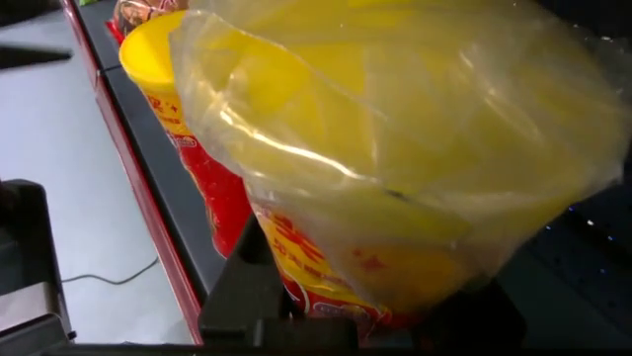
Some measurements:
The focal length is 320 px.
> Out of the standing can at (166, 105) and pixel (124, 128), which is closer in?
standing can at (166, 105)
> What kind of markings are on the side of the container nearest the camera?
Red and yellow printed lettering
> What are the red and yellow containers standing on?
A dark shelf
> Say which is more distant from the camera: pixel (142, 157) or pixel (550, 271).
pixel (142, 157)
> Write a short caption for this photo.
A gripper close to a red and yellow container with clear plastic over its top, on a shelf with another container behind it.
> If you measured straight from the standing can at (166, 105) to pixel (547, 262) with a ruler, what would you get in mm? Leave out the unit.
364
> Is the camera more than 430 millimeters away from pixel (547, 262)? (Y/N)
N
